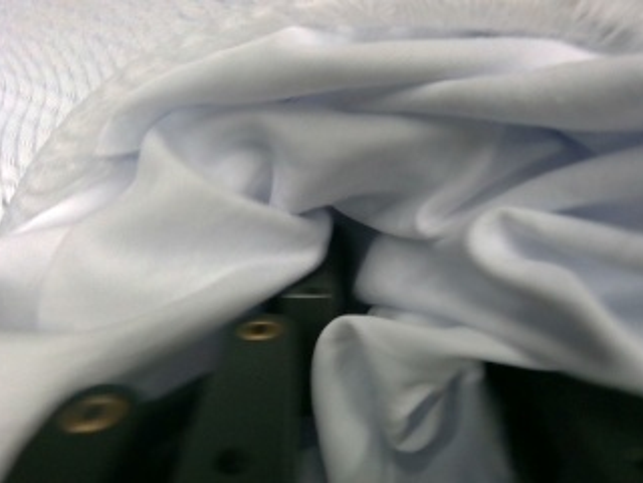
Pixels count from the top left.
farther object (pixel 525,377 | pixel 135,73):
pixel 135,73
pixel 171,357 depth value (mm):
80
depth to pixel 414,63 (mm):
74
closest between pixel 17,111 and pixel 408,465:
pixel 408,465
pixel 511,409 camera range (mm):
68
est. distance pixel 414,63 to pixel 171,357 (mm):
68
